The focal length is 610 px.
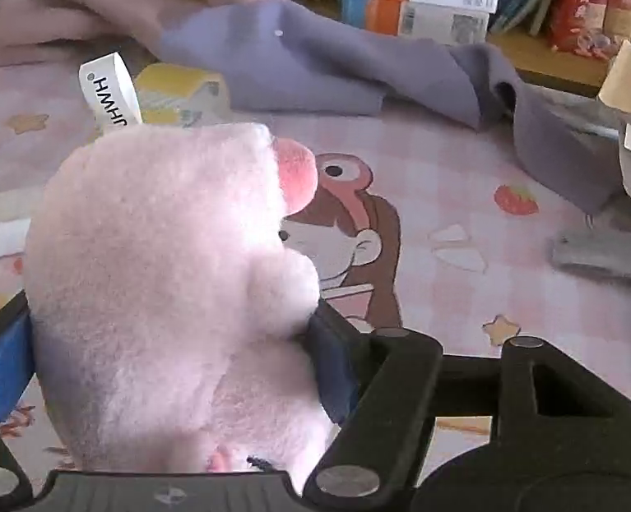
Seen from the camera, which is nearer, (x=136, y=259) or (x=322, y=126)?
(x=136, y=259)

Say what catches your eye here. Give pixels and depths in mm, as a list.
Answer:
- pink plush toy (178, 268): 113 mm

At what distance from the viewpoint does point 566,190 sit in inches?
18.96

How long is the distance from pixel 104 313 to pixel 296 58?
1.441 feet

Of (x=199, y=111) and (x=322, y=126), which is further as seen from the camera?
(x=322, y=126)

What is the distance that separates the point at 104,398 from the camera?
0.107m

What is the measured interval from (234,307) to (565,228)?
1.287 feet

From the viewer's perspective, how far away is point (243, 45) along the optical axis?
0.491 metres

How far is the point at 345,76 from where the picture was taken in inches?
20.54

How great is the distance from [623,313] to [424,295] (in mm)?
147

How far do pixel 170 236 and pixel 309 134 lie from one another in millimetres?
399

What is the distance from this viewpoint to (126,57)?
1.770 ft

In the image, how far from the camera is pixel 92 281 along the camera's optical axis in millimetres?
110

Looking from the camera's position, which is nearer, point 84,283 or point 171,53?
point 84,283

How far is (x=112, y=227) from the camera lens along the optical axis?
0.113 metres

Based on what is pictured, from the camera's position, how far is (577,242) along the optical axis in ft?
1.359

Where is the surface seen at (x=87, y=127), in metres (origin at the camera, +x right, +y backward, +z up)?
(-0.187, -0.475, 0.105)

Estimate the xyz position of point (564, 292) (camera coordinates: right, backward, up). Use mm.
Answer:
(172, -396, -30)
